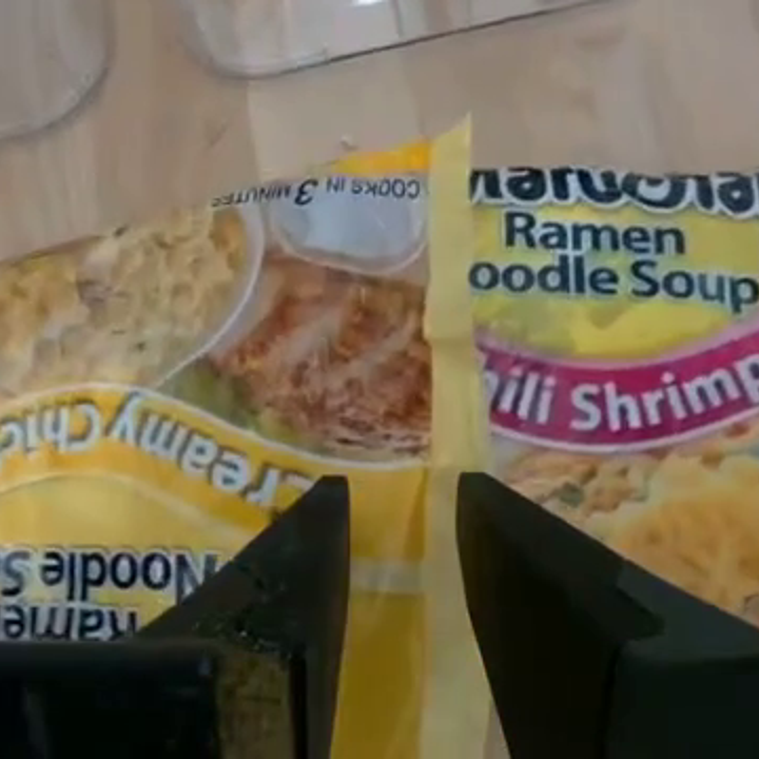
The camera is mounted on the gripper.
Would the chili shrimp packet at (688,401) get closer to the centre if the camera's view shifted left?
no
If tape were laid horizontally from the left edge of the picture, which would it reach using less tape, the chili shrimp packet at (688,401) or the yellow creamy chicken packet at (163,441)?
the yellow creamy chicken packet
